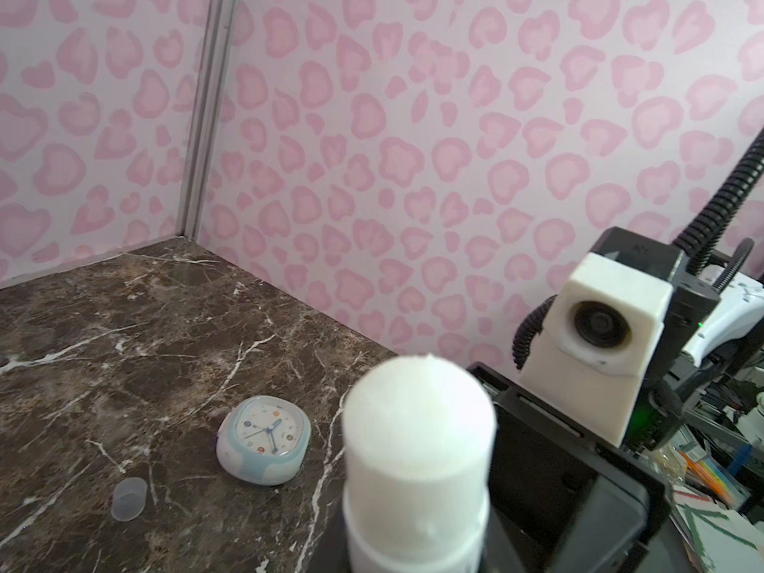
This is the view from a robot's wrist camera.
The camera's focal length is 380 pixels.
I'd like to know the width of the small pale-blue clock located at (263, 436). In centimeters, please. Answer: 10 centimetres
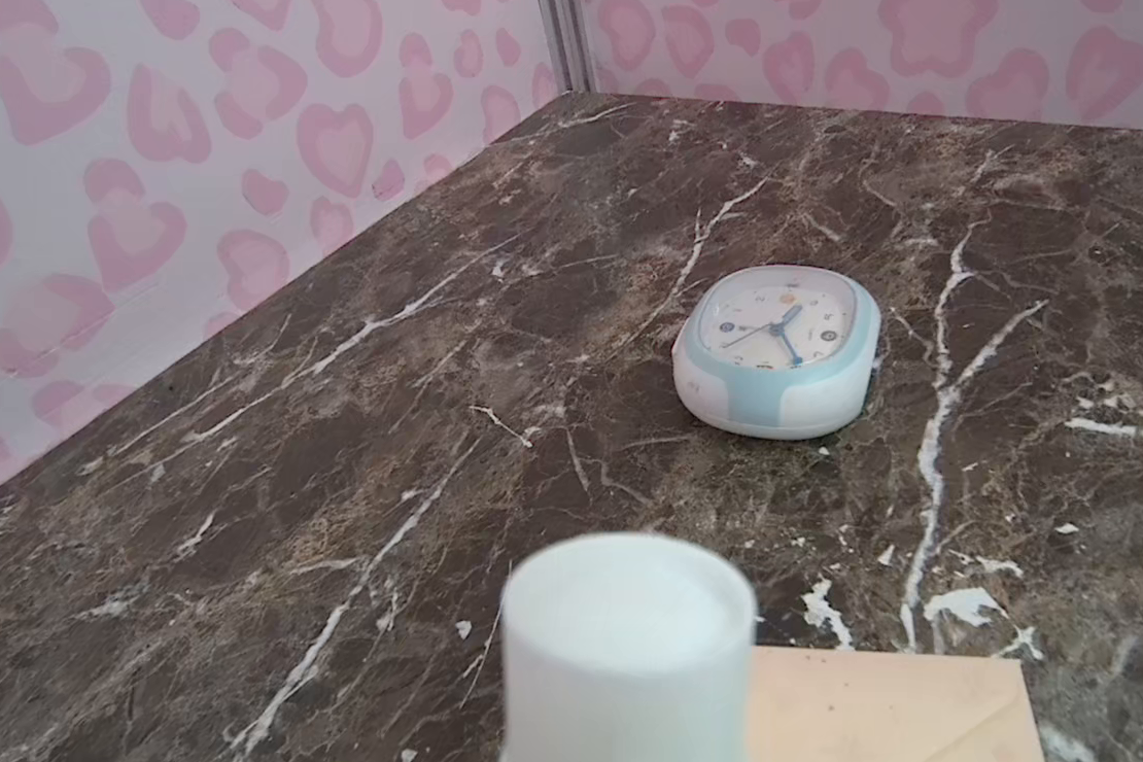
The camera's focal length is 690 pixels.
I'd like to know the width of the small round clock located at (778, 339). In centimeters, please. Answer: 9 centimetres
